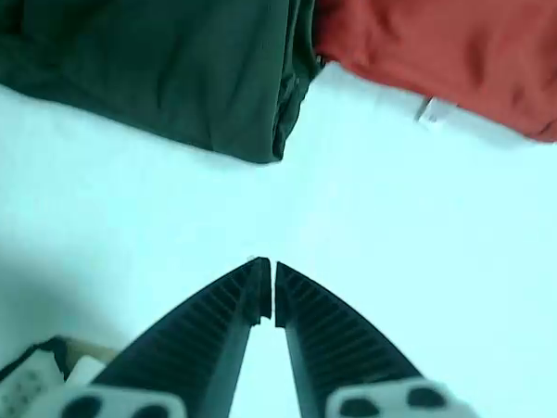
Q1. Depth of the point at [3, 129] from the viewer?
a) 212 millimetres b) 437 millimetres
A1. a

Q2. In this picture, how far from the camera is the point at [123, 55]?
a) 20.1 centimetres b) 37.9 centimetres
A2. a

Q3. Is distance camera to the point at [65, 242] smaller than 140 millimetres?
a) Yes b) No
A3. b

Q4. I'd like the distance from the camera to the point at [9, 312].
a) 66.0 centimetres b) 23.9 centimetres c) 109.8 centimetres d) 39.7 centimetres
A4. b

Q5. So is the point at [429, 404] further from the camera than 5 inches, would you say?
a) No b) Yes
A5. a

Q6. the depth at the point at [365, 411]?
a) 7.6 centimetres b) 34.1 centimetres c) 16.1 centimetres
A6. a

